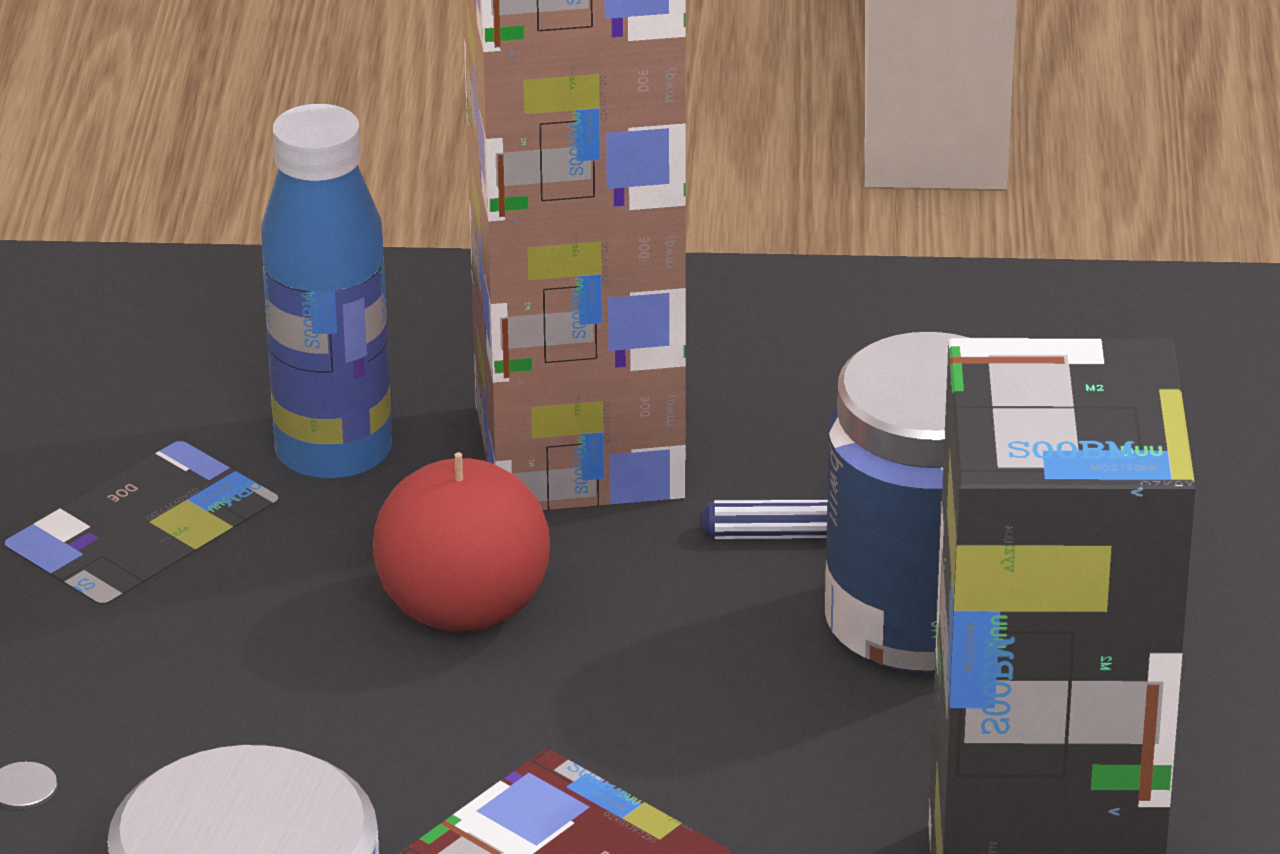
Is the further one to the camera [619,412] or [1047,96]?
[1047,96]

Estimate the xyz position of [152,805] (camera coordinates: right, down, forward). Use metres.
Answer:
(-0.155, 0.120, 1.441)

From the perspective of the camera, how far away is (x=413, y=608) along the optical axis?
5.085ft

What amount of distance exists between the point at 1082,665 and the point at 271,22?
2353mm

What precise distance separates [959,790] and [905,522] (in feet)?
0.50

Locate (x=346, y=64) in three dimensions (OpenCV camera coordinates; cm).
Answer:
(-23.1, -28.5, 357.4)

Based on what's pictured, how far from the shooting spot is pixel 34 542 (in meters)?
1.61

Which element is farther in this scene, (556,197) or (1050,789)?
(556,197)

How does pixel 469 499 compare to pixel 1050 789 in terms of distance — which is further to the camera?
pixel 469 499

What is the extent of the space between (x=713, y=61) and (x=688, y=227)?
243mm

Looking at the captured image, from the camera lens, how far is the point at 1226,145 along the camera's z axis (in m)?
3.47

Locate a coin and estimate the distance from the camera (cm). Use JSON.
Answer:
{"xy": [26, 785], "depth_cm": 150.1}

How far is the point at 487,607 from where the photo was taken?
5.067ft

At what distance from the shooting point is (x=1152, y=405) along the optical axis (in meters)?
1.34

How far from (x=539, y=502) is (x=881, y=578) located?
15.6cm

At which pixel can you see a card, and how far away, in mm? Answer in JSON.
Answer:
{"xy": [141, 522], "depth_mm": 1622}

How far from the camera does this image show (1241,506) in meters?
1.63

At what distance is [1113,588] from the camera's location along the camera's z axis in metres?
1.33

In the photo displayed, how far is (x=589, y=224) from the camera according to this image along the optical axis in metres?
1.56
